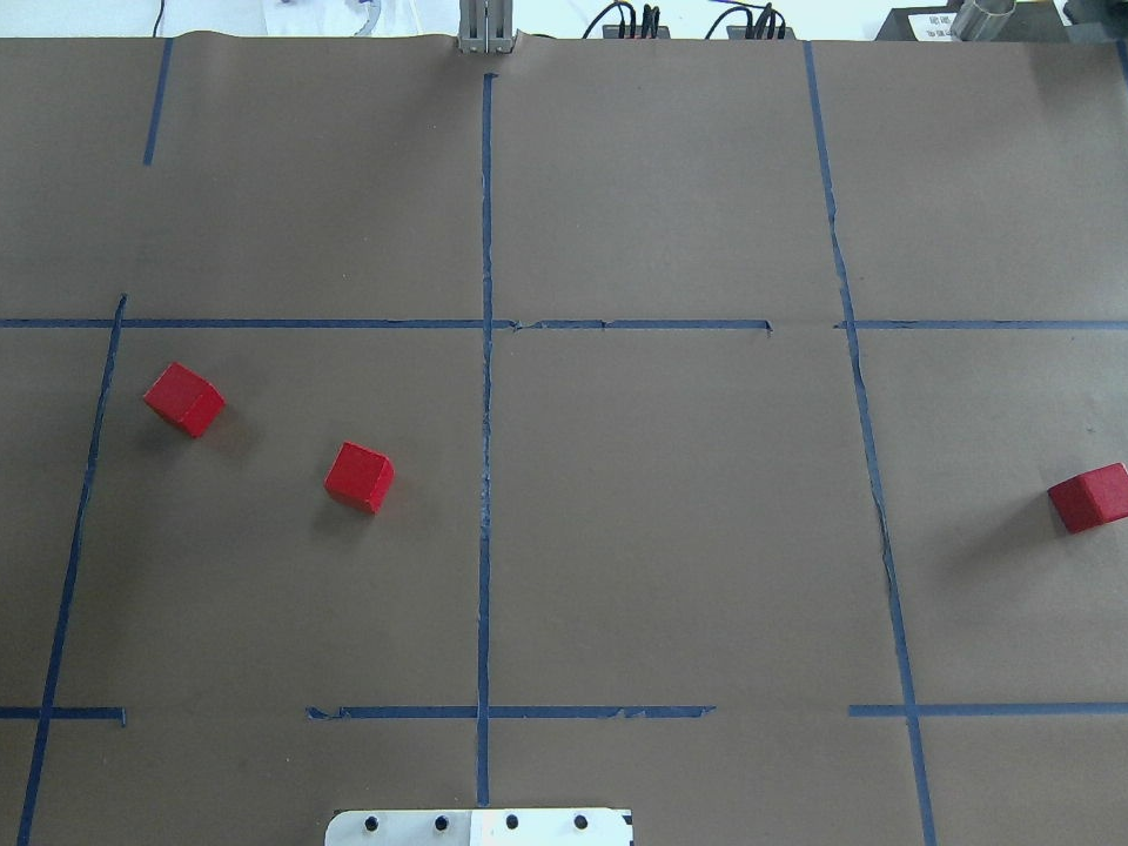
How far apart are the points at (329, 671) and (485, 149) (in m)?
0.613
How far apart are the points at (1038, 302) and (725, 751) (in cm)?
60.5
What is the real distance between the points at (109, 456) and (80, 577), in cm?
12.3
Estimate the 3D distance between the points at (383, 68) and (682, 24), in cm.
45.8
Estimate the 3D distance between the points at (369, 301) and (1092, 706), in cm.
81.3
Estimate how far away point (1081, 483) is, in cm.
78.4
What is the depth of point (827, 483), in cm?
83.6
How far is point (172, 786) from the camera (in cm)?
73.1
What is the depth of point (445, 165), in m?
0.972
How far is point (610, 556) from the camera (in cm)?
80.8
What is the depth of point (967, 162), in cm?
97.7
